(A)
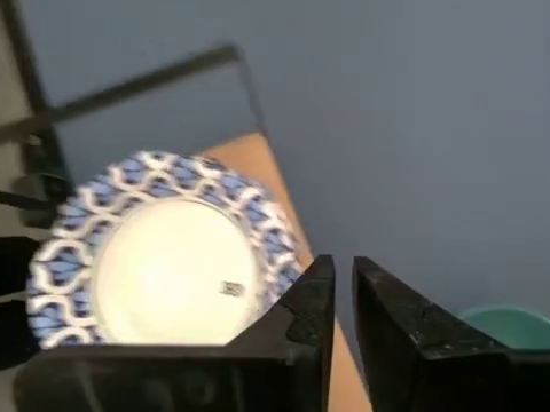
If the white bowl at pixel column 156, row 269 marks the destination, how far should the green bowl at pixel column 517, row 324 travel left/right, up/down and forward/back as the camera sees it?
left: 31.6 cm, up: 6.1 cm, back: 5.5 cm

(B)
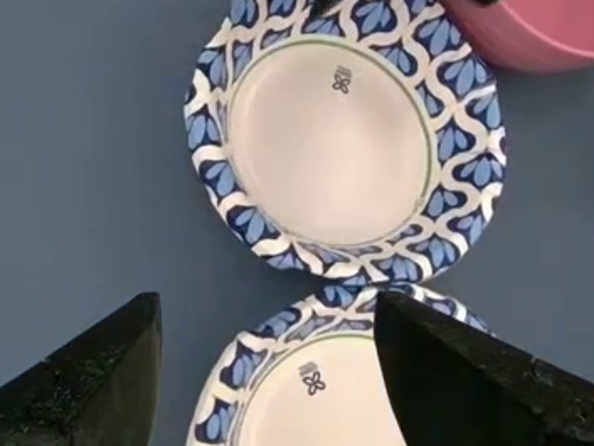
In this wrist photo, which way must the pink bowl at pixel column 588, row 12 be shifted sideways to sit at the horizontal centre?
left

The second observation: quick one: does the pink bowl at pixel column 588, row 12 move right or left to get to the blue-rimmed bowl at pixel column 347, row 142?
left

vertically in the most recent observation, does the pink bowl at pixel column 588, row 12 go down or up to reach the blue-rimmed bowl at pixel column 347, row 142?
down

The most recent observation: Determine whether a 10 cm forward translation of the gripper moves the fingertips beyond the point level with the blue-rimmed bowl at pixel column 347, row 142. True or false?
false

